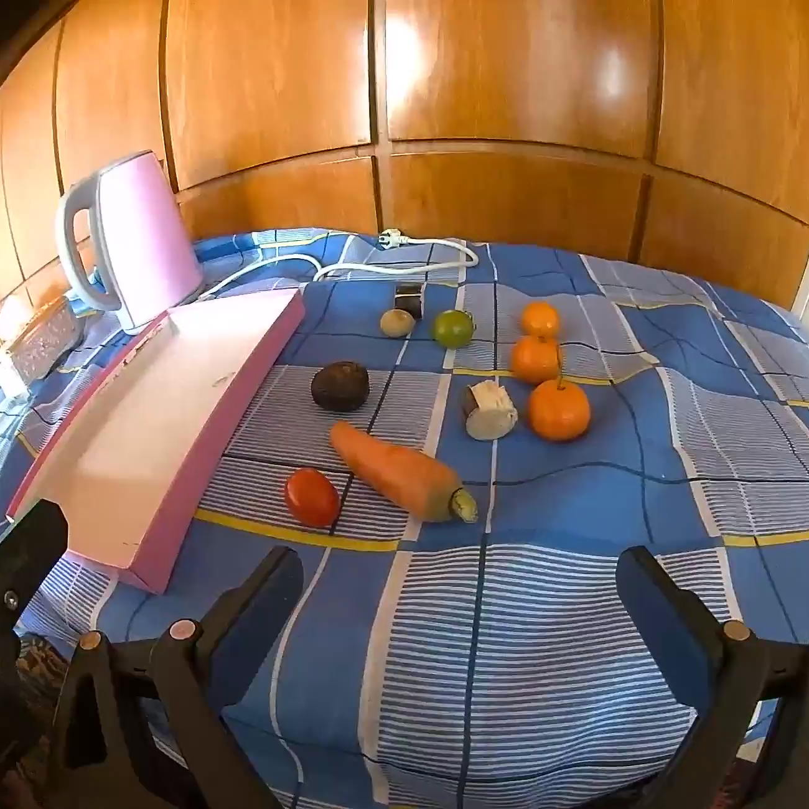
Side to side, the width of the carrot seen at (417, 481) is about 2.8 centimeters.
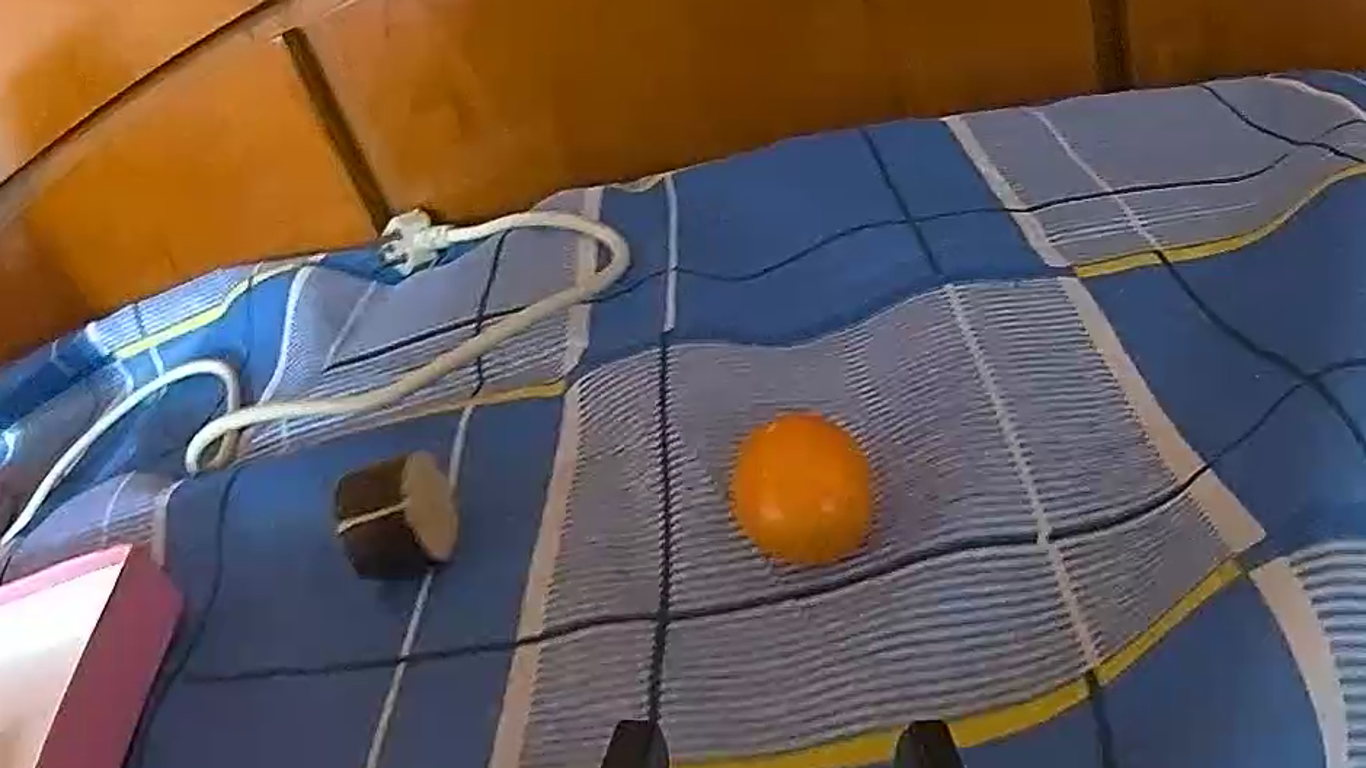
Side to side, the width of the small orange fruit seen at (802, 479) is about 3.4 centimeters.
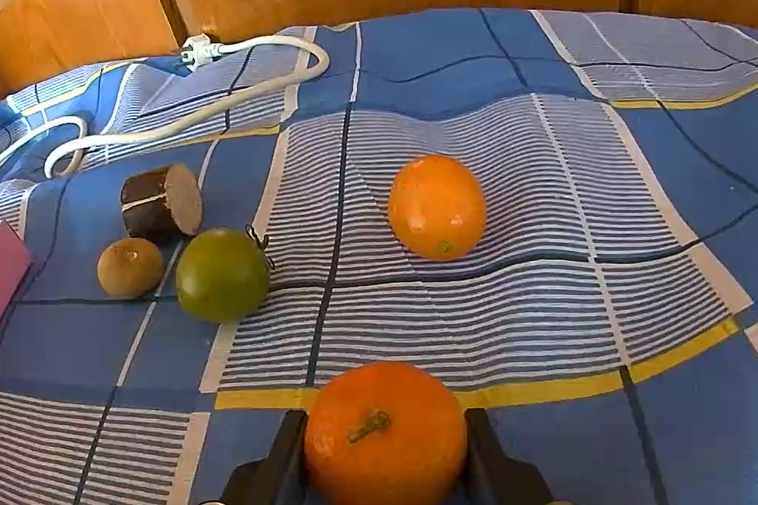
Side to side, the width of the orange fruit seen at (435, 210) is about 3.3 centimeters.
